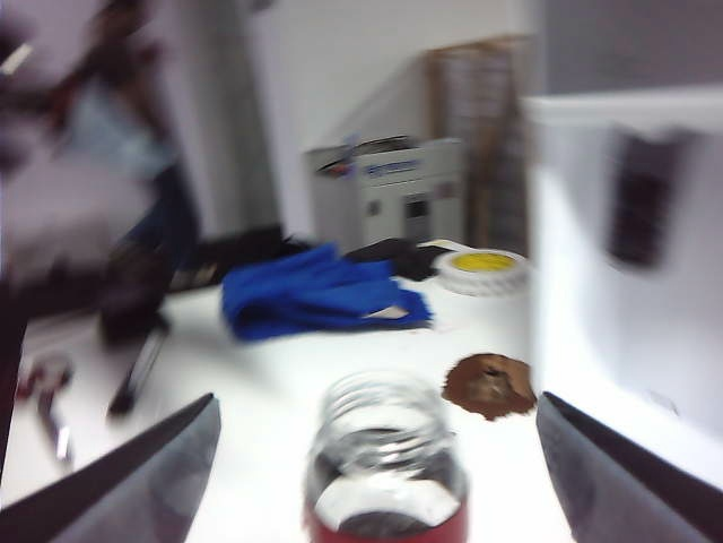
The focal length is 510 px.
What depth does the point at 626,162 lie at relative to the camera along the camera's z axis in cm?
29.4

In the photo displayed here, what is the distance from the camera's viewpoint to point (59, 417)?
40.7cm

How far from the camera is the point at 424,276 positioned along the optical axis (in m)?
0.67

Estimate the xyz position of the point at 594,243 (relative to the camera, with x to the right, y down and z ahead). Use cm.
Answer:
(14.9, -1.8, 33.9)

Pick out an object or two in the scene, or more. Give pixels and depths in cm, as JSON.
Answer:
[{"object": "bottle", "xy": [384, 458], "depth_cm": 17.4}]

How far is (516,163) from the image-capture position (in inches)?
73.77

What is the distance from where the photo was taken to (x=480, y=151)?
2.01 meters

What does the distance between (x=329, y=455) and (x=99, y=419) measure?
30.1 centimetres

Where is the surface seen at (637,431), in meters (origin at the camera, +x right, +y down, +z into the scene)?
(0.174, 0.104, 0.333)

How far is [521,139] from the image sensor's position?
1837 mm

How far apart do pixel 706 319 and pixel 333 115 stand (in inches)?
74.16

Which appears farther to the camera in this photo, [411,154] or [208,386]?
[411,154]

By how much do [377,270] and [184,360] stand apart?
9.77 inches

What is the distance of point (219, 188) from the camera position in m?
3.41

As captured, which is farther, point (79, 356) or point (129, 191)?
point (129, 191)

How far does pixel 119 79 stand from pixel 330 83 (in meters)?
1.87

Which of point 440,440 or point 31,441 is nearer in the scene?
point 440,440

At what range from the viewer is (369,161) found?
1.69 m
